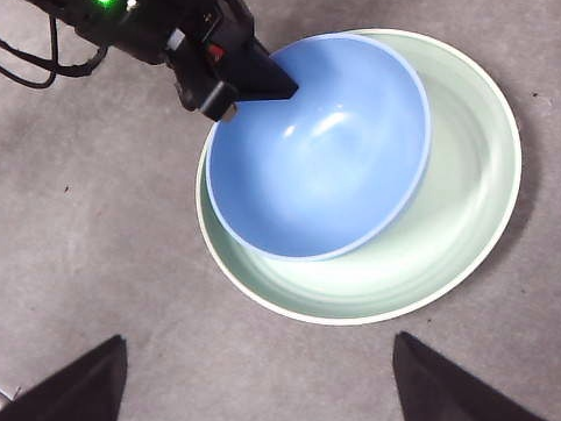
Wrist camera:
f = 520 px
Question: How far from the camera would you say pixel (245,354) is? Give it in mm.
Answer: 332 millimeters

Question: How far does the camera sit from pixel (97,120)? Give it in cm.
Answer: 44.3 centimeters

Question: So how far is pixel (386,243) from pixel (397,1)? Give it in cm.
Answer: 19.0 centimeters

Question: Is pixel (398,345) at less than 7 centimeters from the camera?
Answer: no

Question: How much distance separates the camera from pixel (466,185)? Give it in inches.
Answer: 12.9 inches

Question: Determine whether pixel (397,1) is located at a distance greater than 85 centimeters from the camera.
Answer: no

